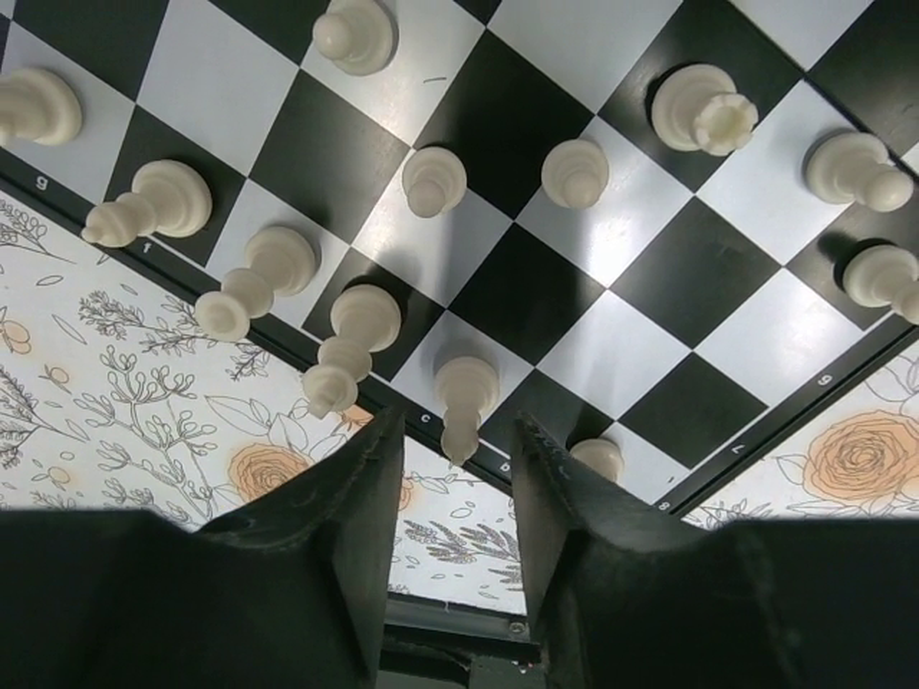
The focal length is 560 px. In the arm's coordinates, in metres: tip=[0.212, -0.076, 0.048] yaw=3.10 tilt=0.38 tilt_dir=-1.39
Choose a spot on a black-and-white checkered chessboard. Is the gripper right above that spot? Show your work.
Black-and-white checkered chessboard: at (671, 319)
Where the gripper would land: (454, 422)
Gap right in the image ≈ 0.057 m
Gap up in the image ≈ 0.022 m
Image right, in the arm's axes = (cos(yaw), sin(yaw)) = (cos(3.10), sin(3.10)) = (-0.999, 0.042)
Image up, in the arm's axes = (-sin(yaw), cos(yaw)) = (-0.042, -0.999)
Move = gap right × image right + gap up × image up = 0.057 × (-0.999, 0.042) + 0.022 × (-0.042, -0.999) = (-0.058, -0.020) m
New position = tip + move = (0.212, -0.076) + (-0.058, -0.020) = (0.154, -0.096) m
Distance to move = √((-0.058)² + (-0.020)²) = 0.061 m
Lined up (within 0.02 m)? 0.061 ≥ 0.02, so no
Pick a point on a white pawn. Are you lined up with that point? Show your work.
White pawn: at (850, 168)
Where the gripper would land: (454, 422)
Gap right in the image ≈ 0.084 m
Gap up in the image ≈ 0.067 m
Image right, in the arm's axes = (cos(yaw), sin(yaw)) = (cos(3.10), sin(3.10)) = (-0.999, 0.042)
Image up, in the arm's axes = (-sin(yaw), cos(yaw)) = (-0.042, -0.999)
Move = gap right × image right + gap up × image up = 0.084 × (-0.999, 0.042) + 0.067 × (-0.042, -0.999) = (-0.087, -0.063) m
New position = tip + move = (0.212, -0.076) + (-0.087, -0.063) = (0.125, -0.139) m
Distance to move = √((-0.087)² + (-0.063)²) = 0.107 m
Lined up (within 0.02 m)? 0.107 ≥ 0.02, so no
